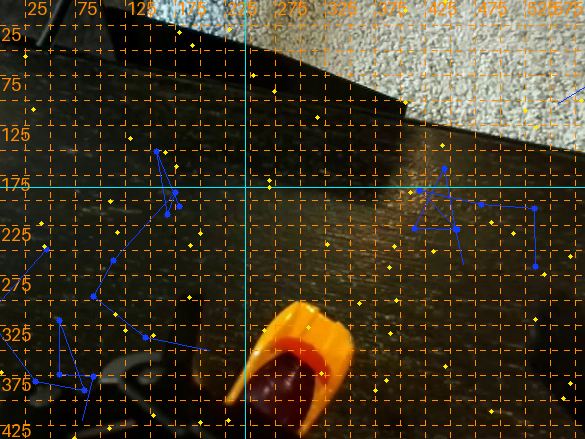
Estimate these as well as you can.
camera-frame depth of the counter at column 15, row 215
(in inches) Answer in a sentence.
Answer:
The distance from the camera to the counter at column 15, row 215 is 8.5 inches.
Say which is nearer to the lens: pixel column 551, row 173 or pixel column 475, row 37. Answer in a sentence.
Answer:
When pixel column 551, row 173 and pixel column 475, row 37 are compared by distance to the camera, the closer is pixel column 551, row 173.
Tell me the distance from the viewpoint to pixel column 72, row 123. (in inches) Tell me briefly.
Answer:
The depth of pixel column 72, row 123 is 9.1 inches.
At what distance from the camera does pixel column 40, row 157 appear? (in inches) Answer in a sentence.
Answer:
From the lens, pixel column 40, row 157 is about 8.8 inches away.
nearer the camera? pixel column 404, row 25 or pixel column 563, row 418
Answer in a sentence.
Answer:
Comparing pixel column 404, row 25 with pixel column 563, row 418, the nearer to the camera is pixel column 563, row 418.
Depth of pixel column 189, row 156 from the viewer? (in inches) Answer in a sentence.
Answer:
Pixel column 189, row 156 has a depth from the camera of 9.2 inches.
